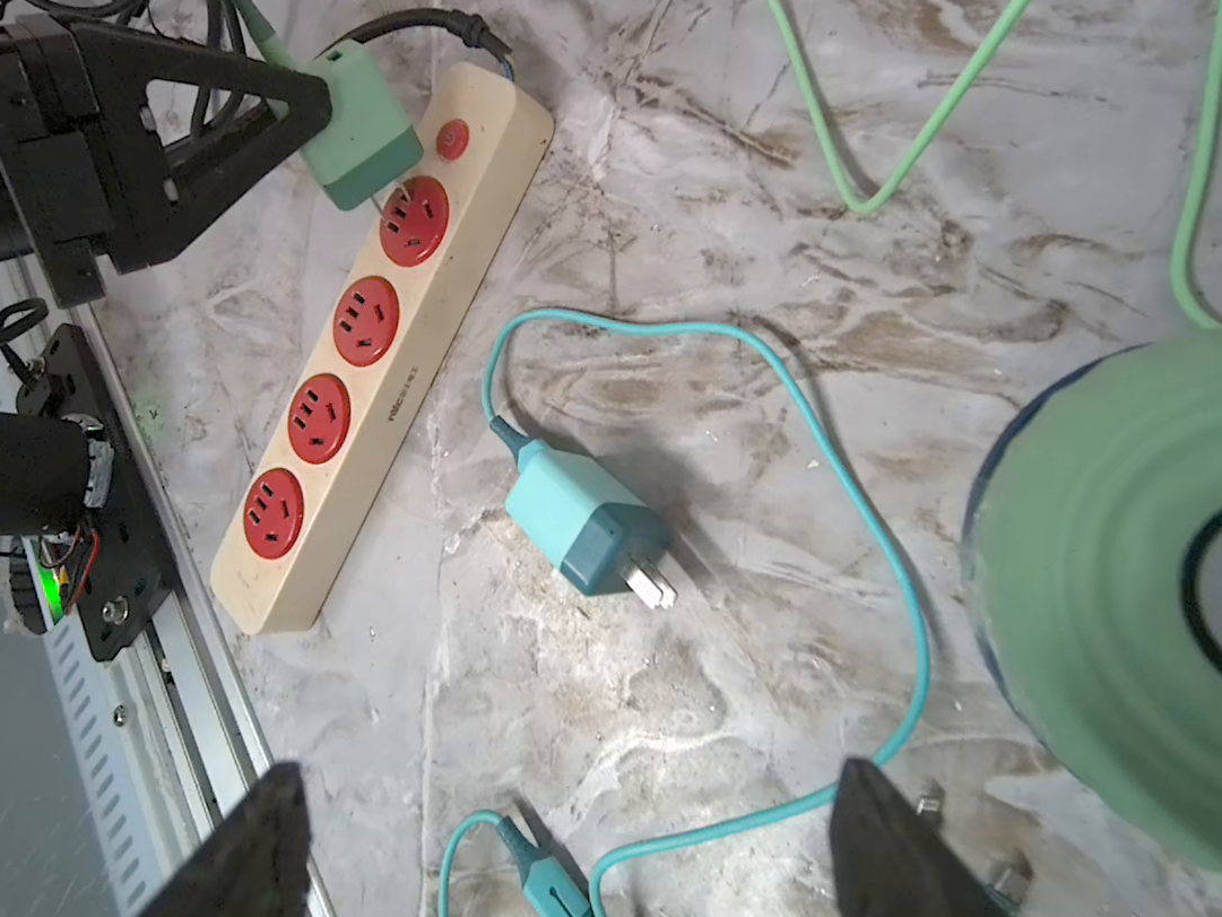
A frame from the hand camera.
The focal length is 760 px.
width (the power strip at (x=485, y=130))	4.8 cm.
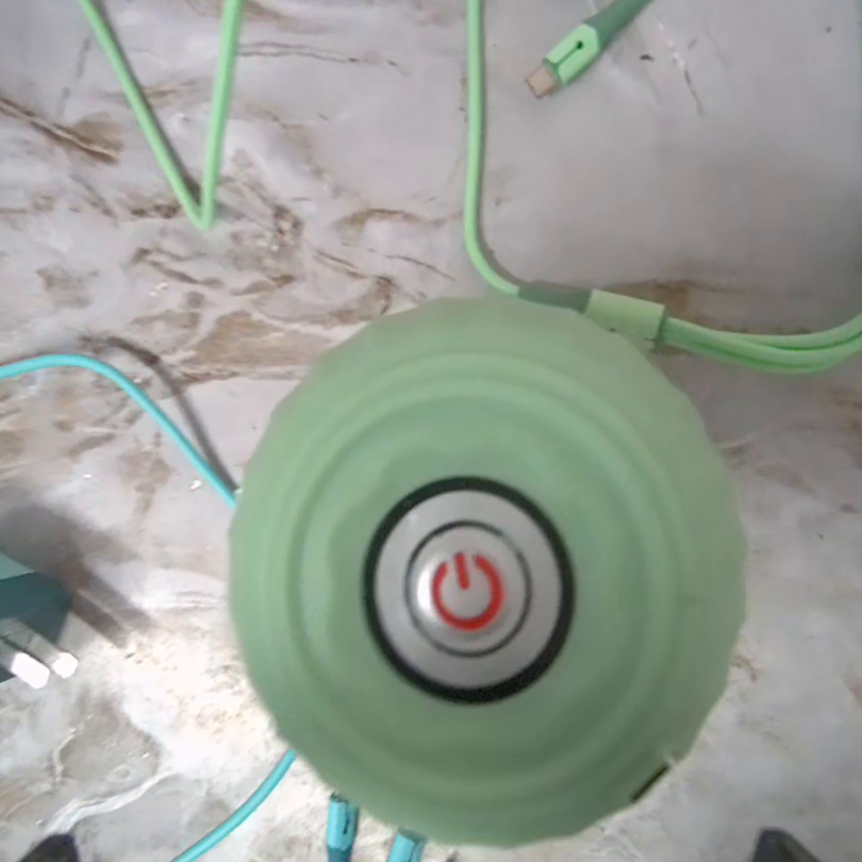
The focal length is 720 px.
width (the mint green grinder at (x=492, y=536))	7.2 cm.
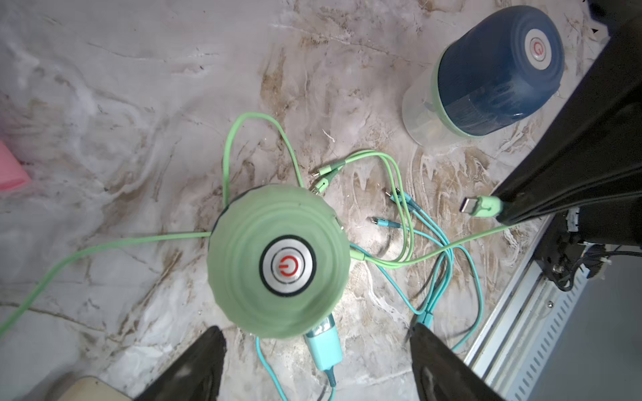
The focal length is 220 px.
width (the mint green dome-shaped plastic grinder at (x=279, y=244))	7.4 cm.
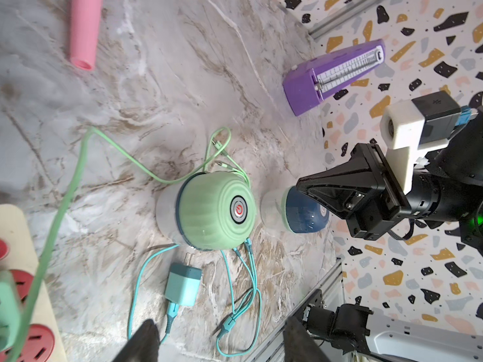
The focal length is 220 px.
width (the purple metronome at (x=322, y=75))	8.2 cm.
